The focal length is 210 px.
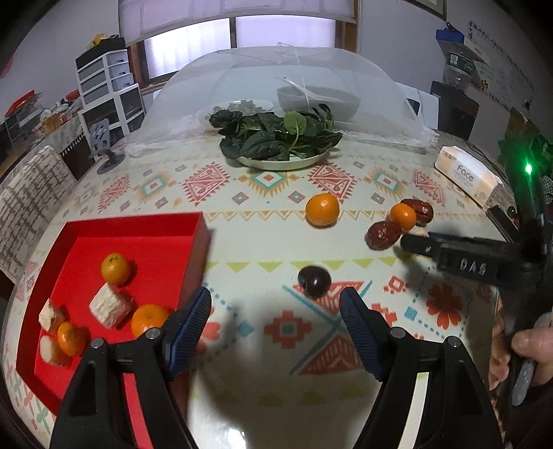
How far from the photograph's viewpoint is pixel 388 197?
26.6 centimetres

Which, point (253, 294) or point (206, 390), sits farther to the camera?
point (253, 294)

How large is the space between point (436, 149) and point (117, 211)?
72.3 cm

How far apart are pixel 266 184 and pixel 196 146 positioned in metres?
0.20

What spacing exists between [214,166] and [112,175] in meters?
0.24

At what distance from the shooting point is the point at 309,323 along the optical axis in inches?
6.28

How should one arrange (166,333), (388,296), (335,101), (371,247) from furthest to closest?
(335,101) → (371,247) → (388,296) → (166,333)

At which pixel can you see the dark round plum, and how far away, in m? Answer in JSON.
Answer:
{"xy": [314, 280], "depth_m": 0.163}

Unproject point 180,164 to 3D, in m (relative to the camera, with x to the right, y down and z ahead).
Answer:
(-0.165, -0.119, 0.331)

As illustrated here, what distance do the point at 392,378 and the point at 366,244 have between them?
17.8cm

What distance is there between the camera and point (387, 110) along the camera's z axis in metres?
0.36

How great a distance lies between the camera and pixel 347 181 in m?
0.29

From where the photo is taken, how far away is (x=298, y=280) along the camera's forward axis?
0.17 meters

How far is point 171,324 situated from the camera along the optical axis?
77 mm

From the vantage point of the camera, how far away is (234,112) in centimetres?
32.3

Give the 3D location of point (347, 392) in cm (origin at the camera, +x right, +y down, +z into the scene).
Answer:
(5.4, 11.9, 11.9)

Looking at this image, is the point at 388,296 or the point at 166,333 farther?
the point at 388,296

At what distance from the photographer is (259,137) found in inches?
10.61
